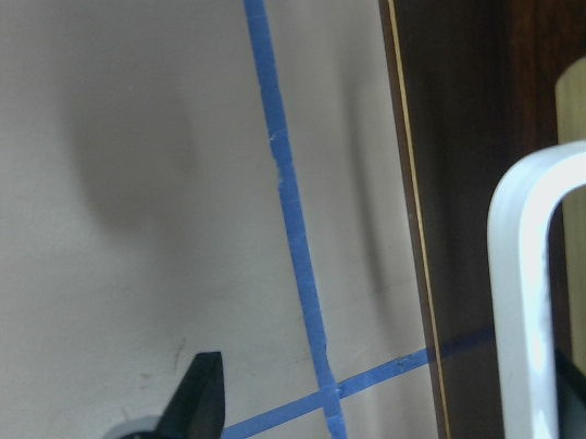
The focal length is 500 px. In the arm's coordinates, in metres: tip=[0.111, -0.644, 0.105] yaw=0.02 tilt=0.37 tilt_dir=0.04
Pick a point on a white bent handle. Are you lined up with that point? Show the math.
White bent handle: pixel (528, 193)
Spot straight below the gripper: (285, 271)
Gap right in the picture ≈ 0.030 m
Gap up in the picture ≈ 0.055 m
Picture right, in the arm's axes = (cos(yaw), sin(yaw)) = (cos(0.02), sin(0.02)) = (1.000, 0.020)
Picture up, in the arm's axes = (-sin(yaw), cos(yaw)) = (-0.020, 1.000)
Move = gap right × picture right + gap up × picture up = 0.030 × (1.000, 0.020) + 0.055 × (-0.020, 1.000) = (0.029, 0.056) m
Target = tip + move = (0.111, -0.644) + (0.029, 0.056) = (0.140, -0.588) m
Distance to move = √(0.029² + 0.056²) = 0.063 m
Lined up (within 0.02 m)? 0.063 ≥ 0.02, so no
